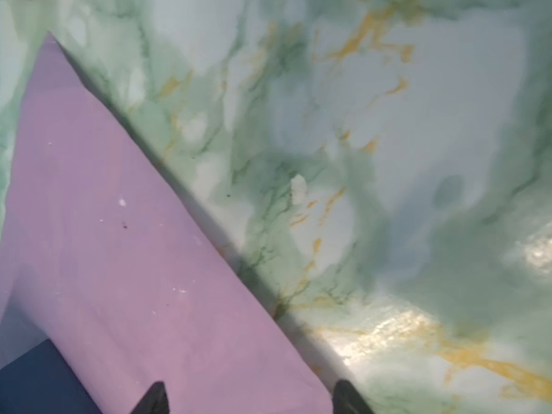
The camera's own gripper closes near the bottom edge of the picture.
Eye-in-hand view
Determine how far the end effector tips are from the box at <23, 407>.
approx. 8.9 inches
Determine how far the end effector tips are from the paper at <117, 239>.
approx. 4.8 inches
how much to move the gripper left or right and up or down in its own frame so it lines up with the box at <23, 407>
6.5 inches to the left and 5.0 inches down
